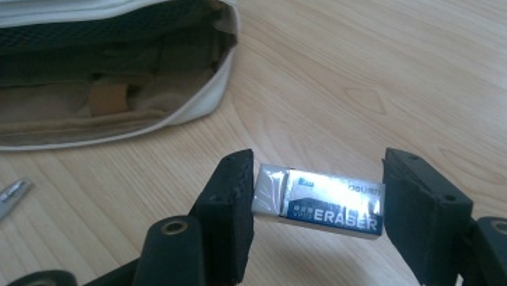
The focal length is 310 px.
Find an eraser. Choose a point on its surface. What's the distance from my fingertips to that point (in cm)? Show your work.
Where the fingertips would meet: pixel (316, 173), depth: about 11.2 cm
Eraser: pixel (332, 203), depth: about 8.3 cm
Forward = object depth - fingertip depth = 8.3 - 11.2 = -2.9 cm
Right of the fingertips: about 0.2 cm
Down from the fingertips: about 0.7 cm
Straight-line distance = sqrt(forward^2 + right^2 + down^2) = sqrt((-2.9)^2 + 0.2^2 + 0.7^2) = 3.0 cm
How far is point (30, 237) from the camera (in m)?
0.16
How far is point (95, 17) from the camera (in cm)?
13.7
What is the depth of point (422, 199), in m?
0.07
